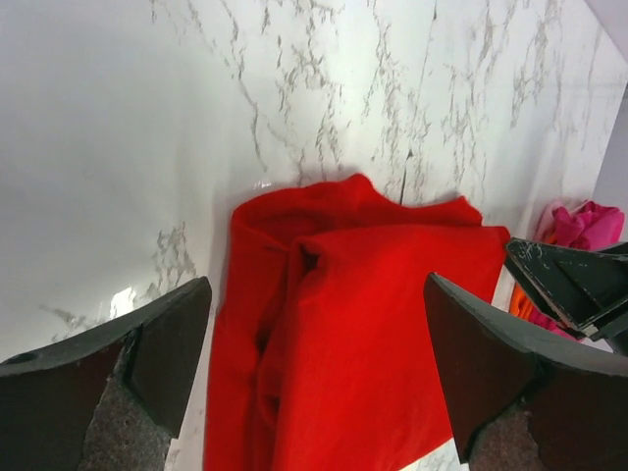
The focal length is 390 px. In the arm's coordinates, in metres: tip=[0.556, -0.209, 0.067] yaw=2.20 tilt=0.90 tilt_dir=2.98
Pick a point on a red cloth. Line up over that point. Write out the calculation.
Red cloth: pixel (324, 377)
Going straight down, the gripper lands at: (293, 275)
Offset right in the picture ≈ 0.015 m
Offset up in the picture ≈ -0.056 m
Picture right, in the arm's axes = (cos(yaw), sin(yaw)) = (cos(2.20), sin(2.20)) = (-0.589, 0.808)
Picture up, in the arm's axes = (-sin(yaw), cos(yaw)) = (-0.808, -0.589)
Move = offset right * picture right + offset up * picture up = 0.015 * (-0.589, 0.808) + (-0.056) * (-0.808, -0.589) = (0.036, 0.045) m
New position = tip + move = (0.556, -0.209) + (0.036, 0.045) = (0.592, -0.164) m
Length of the move = sqrt(0.036^2 + 0.045^2) = 0.058 m
Lined up to begin with (within 0.02 m)? 0.058 >= 0.02, so no
